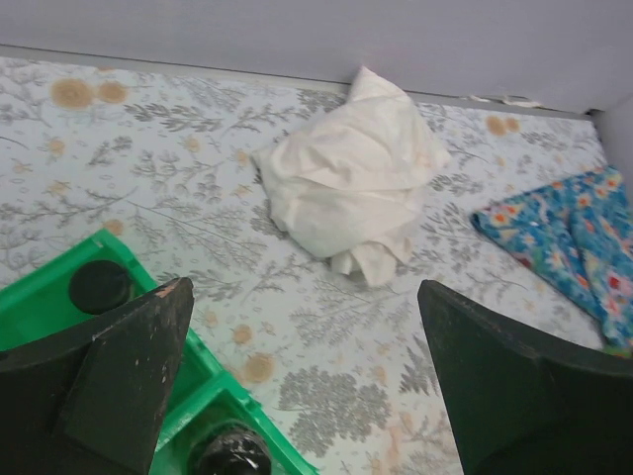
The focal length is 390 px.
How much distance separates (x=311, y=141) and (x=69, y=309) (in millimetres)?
301

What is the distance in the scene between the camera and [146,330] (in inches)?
4.32

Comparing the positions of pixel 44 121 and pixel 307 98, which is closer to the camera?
pixel 44 121

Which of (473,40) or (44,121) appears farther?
(473,40)

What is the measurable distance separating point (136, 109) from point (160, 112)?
0.026 m

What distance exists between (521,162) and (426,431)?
0.451 meters

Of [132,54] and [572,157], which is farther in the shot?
[572,157]

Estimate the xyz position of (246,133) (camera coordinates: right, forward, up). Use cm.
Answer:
(-7.7, 48.1, 13.4)

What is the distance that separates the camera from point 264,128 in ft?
1.611

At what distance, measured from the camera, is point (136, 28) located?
437 millimetres

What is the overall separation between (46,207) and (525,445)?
43.8 centimetres

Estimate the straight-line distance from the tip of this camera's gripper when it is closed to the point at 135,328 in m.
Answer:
0.065

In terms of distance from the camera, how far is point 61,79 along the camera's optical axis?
424mm

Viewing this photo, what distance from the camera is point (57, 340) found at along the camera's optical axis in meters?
0.086

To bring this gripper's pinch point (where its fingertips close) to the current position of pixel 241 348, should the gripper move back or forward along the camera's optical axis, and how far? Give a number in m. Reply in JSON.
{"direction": "forward", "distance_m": 0.255}

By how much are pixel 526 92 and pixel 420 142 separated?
308 mm

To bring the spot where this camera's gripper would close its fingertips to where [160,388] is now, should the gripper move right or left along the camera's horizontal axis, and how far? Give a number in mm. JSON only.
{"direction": "left", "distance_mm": 44}

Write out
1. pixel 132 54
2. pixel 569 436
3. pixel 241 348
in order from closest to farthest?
1. pixel 569 436
2. pixel 241 348
3. pixel 132 54

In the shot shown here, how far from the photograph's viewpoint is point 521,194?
1.999ft

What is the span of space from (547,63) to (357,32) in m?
0.338

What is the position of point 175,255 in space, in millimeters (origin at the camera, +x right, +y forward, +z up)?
(-141, 410, -15)

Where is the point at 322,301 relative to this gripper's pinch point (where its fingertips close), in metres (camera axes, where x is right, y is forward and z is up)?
(0.018, 0.300, -0.051)

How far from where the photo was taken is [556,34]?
0.549m

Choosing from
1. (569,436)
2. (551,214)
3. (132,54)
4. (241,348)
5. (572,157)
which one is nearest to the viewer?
(569,436)

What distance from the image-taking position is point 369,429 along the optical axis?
1.390 feet

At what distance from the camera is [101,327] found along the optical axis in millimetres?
95

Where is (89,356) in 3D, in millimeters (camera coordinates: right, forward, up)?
(-47, 81, -24)
